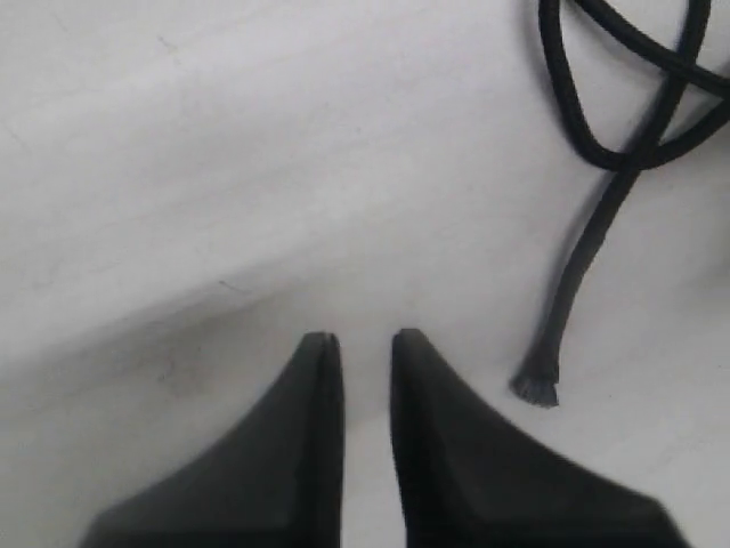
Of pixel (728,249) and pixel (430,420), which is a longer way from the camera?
pixel (728,249)

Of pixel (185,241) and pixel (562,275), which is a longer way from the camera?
pixel (562,275)

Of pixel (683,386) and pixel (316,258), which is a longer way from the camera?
pixel (683,386)

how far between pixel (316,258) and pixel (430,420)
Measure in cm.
11.5

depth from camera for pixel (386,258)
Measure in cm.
19.5

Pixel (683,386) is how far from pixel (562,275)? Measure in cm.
7.7

